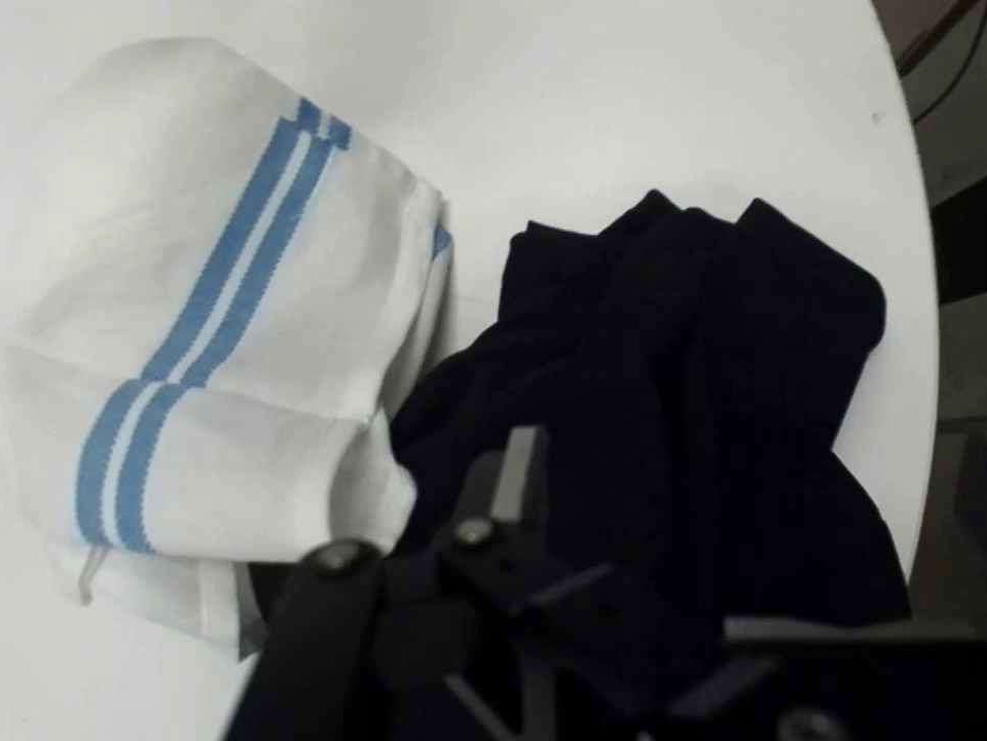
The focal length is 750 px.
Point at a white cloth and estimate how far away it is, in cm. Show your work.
Position in the image: (211, 243)
Edge pixels: (60, 581), (347, 124)
Apparent size = √((347 - 60)² + (581 - 124)²) = 540 px
Physical size ≈ 20.0 cm
Distance from the camera = focal length × physical size / apparent size = 750 × 20.0 / 540 = 27.8 cm
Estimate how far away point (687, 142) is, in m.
0.384
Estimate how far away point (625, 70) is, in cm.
38.6
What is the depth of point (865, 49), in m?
0.399
